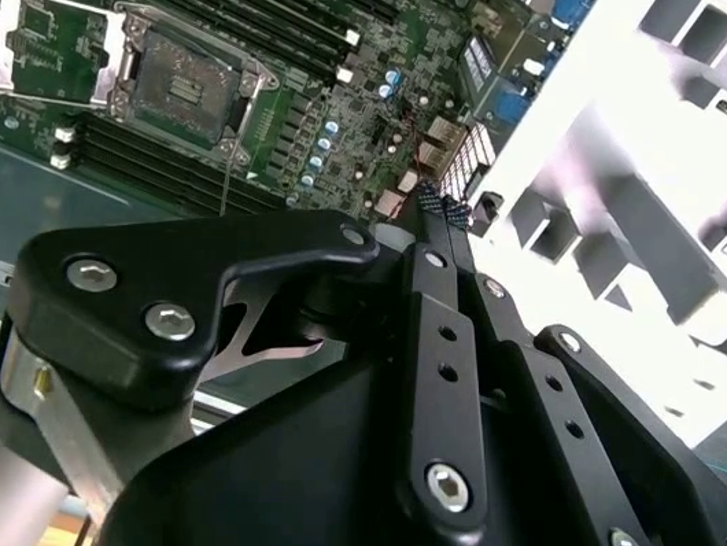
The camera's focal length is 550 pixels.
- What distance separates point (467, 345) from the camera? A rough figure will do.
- 9 centimeters
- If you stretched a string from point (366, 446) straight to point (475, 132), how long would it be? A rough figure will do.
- 25 centimeters
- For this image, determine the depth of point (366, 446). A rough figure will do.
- 7 centimeters
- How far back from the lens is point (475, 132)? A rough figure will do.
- 30 centimeters
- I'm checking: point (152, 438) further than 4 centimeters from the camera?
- Yes
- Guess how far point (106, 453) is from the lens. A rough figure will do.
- 7 centimeters
